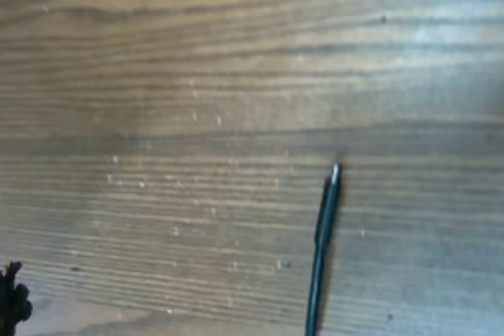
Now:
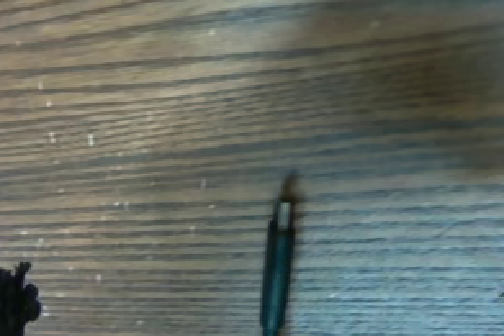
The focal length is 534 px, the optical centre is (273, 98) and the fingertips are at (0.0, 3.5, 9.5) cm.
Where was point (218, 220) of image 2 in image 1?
[294, 177]
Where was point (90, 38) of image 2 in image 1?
[225, 56]
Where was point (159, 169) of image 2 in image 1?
[259, 141]
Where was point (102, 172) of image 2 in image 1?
[223, 141]
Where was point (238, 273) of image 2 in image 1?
[303, 213]
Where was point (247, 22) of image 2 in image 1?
[322, 53]
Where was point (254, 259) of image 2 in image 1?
[314, 205]
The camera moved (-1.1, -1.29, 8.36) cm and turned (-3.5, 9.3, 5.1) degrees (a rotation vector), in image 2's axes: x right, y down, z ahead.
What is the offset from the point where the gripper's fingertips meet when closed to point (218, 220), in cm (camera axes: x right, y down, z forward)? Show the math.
Match in image 1: (294, 177)
Lens distortion: small
Without the rotation = (294, 177) rotated by (3.5, -9.3, -5.1) degrees = (213, 146)
Parallax in y = 146 - 220 = -74 px
Pixels from centre = 146 - 98 = 48 px
Depth = (focal length * move down - pixels from centre * move ahead) / parallax = (534 * (-1.29) - 48 * 8.36) / (-74) = (-688.86 - 401.28) / (-74) = -1090.14 / (-74) = 14.7 cm
Right of the camera = (x - centre x) * depth / focal length = (218 - 273) * 14.7 / 534 = -1.5 cm
Down from the camera = (y - centre y) * depth / focal length = (220 - 98) * 14.7 / 534 = 3.4 cm
From the fingertips = (right, down, depth) - fingertips = (-1.5, 3.4, 14.7) - (0.0, 3.5, 9.5) = (-1.5, -0.1, 5.2) cm
Would the fingertips close on that exact spot? no
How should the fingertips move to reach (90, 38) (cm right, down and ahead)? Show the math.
Match in image 1: (225, 56)
Lens distortion: small
Without the rotation = (225, 56) rotated by (3.5, -9.3, -5.1) degrees = (130, 30)
Parallax in x = 130 - 90 = 40 px
Pixels from centre = 130 - 273 = -143 px
Depth = (focal length * move right - pixels from centre * move ahead) / parallax = (534 * (-1.1) - (-143) * 8.36) / 40 = (-587.4 - (-1195.48)) / 40 = 608.08 / 40 = 15.2 cm
Right of the camera = (x - centre x) * depth / focal length = (90 - 273) * 15.2 / 534 = -5.2 cm
Down from the camera = (y - centre y) * depth / focal length = (38 - 98) * 15.2 / 534 = -1.7 cm
From the fingertips = (right, down, depth) - fingertips = (-5.2, -1.7, 15.2) - (0.0, 3.5, 9.5) = (-5.2, -5.2, 5.7) cm
Would the fingertips close on that exact spot? no
